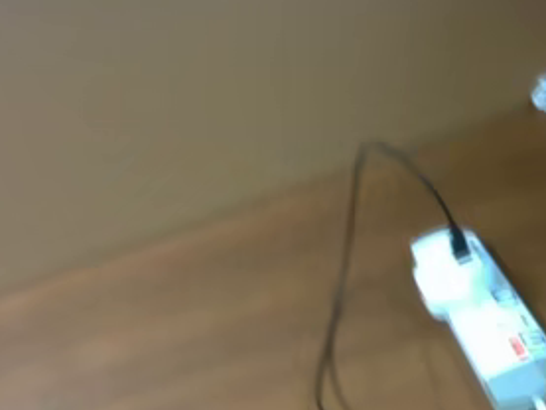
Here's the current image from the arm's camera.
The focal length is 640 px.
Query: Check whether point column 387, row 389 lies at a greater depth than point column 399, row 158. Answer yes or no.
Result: No.
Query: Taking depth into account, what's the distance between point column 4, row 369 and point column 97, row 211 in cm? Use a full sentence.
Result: Measured in 3D, the distance from point column 4, row 369 to point column 97, row 211 is 20.7 centimeters.
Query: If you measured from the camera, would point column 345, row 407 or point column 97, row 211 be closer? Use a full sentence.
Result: Of point column 345, row 407 and point column 97, row 211, the camera is closer to point column 345, row 407.
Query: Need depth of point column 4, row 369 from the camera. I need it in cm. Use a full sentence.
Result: Point column 4, row 369 lies at roughly 75.1 centimeters from the camera.
